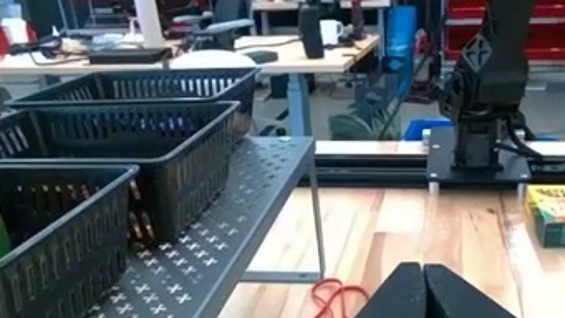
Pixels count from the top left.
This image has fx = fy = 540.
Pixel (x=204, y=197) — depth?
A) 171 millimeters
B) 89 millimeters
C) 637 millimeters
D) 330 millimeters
D)
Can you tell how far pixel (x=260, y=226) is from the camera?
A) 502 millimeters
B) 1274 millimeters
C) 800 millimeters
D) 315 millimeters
D)
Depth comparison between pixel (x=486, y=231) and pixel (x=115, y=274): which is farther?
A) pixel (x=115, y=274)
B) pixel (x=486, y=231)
B)
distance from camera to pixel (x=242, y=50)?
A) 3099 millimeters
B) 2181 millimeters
B)
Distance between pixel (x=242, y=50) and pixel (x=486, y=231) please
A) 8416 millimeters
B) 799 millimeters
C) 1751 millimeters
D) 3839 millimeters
C)
